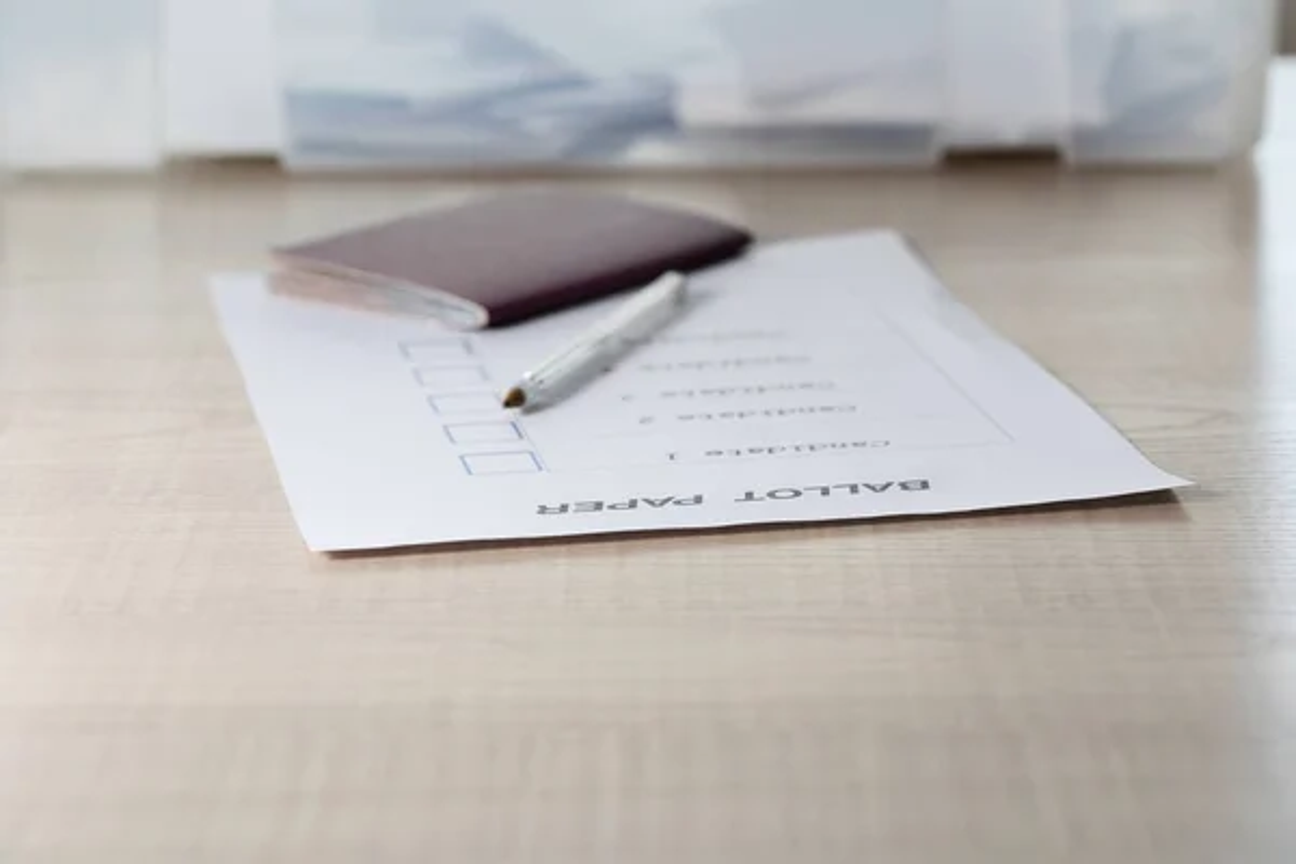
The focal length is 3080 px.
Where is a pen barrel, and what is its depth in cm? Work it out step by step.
Pixel: (612, 335)
Opposite edges: (532, 387), (683, 286)
Span in pixels = sqrt((683 - 532)^2 + (387 - 286)^2) = 182 px
Real span: about 5.0 cm
Depth = focal length * real span / span in pixels = 3080 * 5.0 / 182 = 84.6 cm
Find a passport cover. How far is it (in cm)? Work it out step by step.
Pixel: (521, 251)
Opposite edges: (288, 264), (750, 238)
Span in pixels = sqrt((750 - 288)^2 + (264 - 238)^2) = 463 px
Real span: about 13.6 cm
Depth = focal length * real span / span in pixels = 3080 * 13.6 / 463 = 90.5 cm
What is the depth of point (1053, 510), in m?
0.736
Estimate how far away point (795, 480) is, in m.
0.745
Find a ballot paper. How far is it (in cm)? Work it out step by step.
Pixel: (675, 409)
Opposite edges: (260, 415), (1180, 480)
Span in pixels = sqrt((1180 - 260)^2 + (480 - 415)^2) = 922 px
Real span: about 23.6 cm
Depth = focal length * real span / span in pixels = 3080 * 23.6 / 922 = 78.8 cm
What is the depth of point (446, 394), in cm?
81.0
